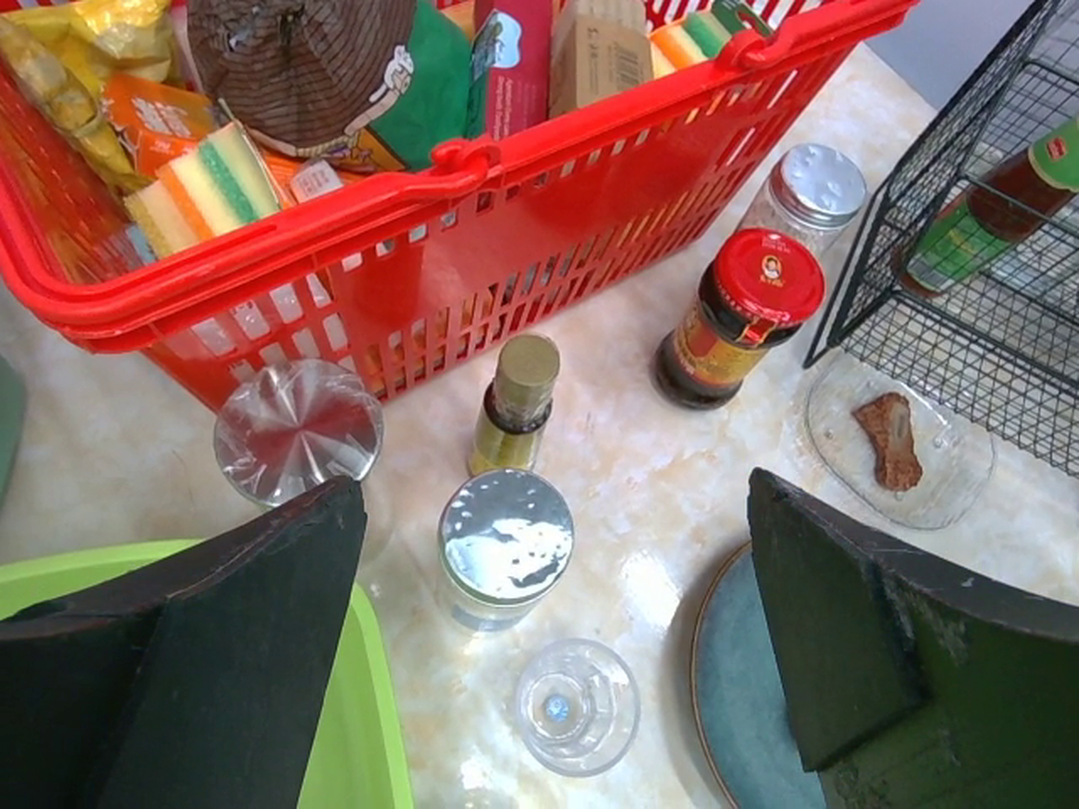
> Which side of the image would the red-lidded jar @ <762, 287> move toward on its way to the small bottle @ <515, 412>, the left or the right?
left
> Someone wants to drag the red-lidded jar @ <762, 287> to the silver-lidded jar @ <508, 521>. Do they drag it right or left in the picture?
left
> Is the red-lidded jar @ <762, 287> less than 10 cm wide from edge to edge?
Yes
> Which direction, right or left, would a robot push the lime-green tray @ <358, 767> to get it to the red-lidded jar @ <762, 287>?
right
